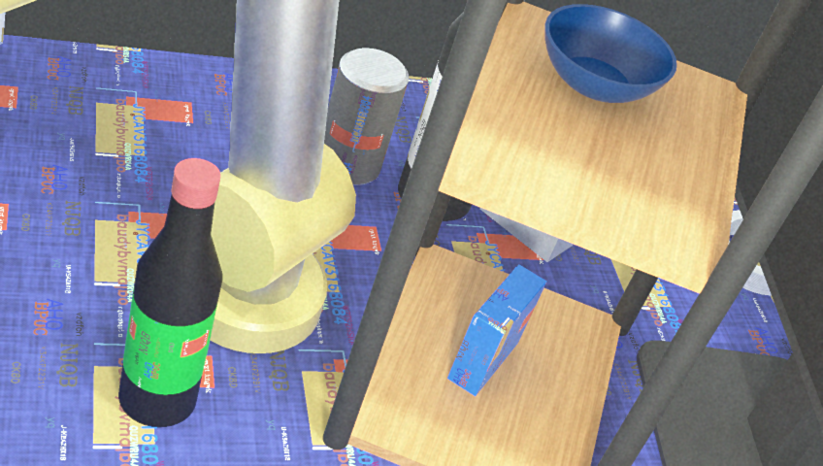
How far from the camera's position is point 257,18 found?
0.827 m

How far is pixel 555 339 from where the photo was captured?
3.533 feet

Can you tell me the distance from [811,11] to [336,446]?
0.551 meters

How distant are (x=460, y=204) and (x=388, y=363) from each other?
0.221 m

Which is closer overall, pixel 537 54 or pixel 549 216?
pixel 549 216

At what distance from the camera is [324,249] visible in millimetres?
1104

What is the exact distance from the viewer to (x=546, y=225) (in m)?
0.765

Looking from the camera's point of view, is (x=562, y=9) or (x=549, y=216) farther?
(x=562, y=9)

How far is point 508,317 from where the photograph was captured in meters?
0.964

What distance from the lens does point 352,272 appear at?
1.091m

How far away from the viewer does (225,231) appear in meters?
0.926

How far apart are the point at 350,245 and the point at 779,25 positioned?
0.430 m

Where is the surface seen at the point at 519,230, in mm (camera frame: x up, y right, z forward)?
(2, 105, 1175)

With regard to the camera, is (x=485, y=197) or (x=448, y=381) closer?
(x=485, y=197)

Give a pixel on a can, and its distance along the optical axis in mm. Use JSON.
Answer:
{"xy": [365, 111], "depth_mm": 1112}

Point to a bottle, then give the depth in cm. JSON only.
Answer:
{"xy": [174, 304], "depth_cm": 82.4}

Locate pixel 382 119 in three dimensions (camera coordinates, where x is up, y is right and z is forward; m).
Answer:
(0.105, -0.027, 1.124)

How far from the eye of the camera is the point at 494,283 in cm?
110.9

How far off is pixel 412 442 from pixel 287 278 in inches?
6.52
